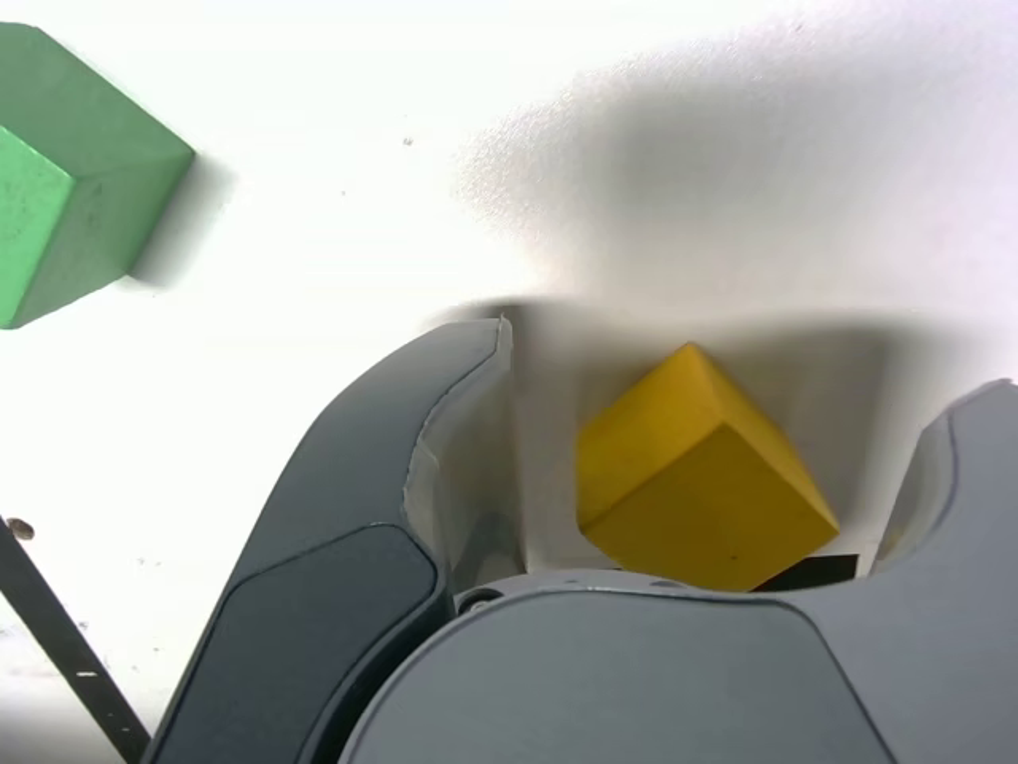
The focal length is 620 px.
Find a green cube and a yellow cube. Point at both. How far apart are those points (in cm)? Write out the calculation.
Green cube: at (93, 171), depth ≈ 11.2 cm
Yellow cube: at (697, 494), depth ≈ 12.3 cm
Difference in the image plane ≈ 12.9 cm
Depth difference = 12.3 - 11.2 = 1.1 cm
Distance = √(difference in the image plane² + depth difference²) = √(12.9² + 1.1²) = 12.9 cm
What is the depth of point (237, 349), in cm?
16.5
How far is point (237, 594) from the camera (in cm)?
6.9
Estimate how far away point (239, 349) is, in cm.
16.5
